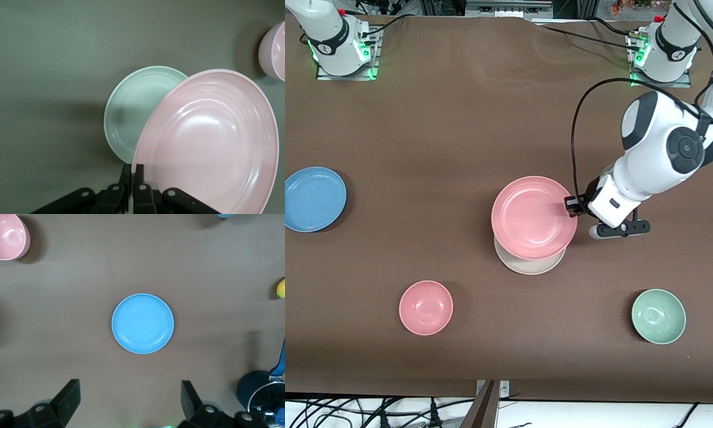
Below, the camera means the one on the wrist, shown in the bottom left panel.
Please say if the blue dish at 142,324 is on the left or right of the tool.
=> right
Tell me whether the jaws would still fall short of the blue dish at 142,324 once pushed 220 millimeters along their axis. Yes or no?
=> yes
